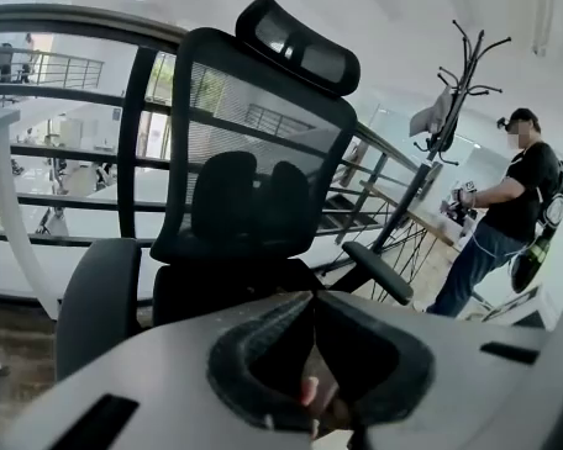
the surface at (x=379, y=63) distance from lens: 2297 mm
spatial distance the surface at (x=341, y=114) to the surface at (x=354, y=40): 4105 mm
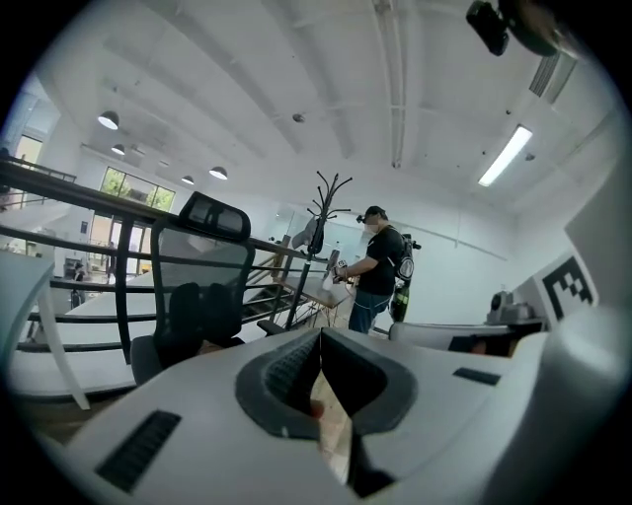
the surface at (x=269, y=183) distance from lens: 3979 mm
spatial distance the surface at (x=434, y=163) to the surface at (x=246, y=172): 5045 mm
